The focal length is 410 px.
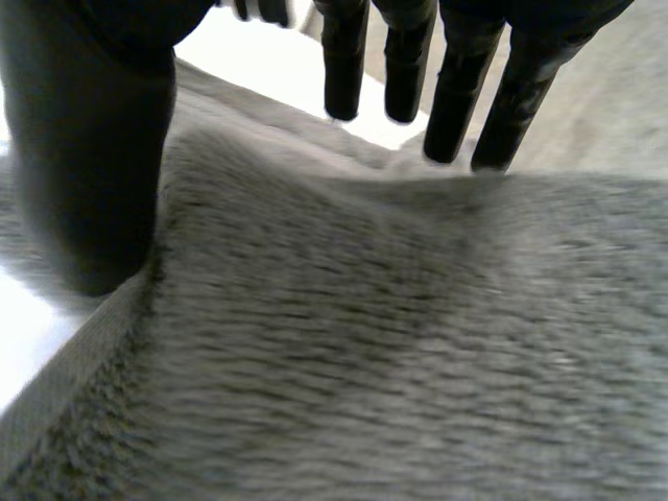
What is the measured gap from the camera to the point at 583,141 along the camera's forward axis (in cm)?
61.7

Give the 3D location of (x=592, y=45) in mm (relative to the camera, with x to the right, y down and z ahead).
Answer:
(382, -294, 594)

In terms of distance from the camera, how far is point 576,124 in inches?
24.41

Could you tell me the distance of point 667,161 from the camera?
561 millimetres

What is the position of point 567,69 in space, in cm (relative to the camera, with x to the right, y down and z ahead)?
(35.8, -26.9, 61.6)

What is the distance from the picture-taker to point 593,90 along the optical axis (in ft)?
1.97

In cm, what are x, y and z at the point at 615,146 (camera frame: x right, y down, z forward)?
(41.6, -14.7, 59.5)

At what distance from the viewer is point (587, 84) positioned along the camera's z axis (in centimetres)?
60.4

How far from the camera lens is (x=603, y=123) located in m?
0.60

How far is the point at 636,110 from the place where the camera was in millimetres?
574

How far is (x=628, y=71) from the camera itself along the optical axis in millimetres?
573

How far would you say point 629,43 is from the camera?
1.863 ft
